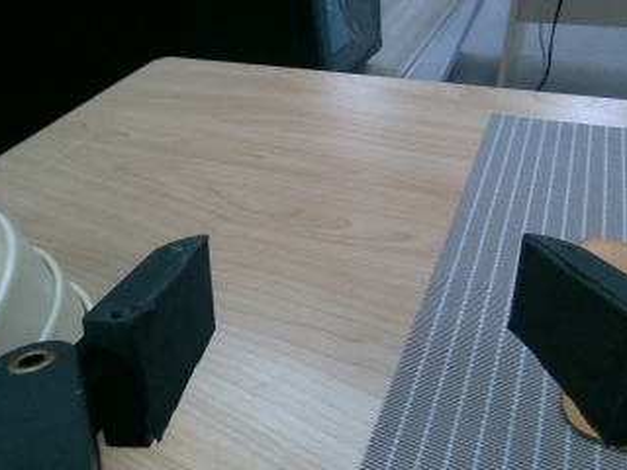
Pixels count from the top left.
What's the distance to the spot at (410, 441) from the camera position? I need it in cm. The depth is 21.2 cm.
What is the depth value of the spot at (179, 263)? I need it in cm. About 7.9 cm from the camera.
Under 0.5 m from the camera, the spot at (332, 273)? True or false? True.
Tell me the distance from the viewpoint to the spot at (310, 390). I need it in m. Maybe 0.239 m.
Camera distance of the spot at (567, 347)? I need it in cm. About 7.5 cm from the camera.
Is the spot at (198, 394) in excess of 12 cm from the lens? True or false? True.
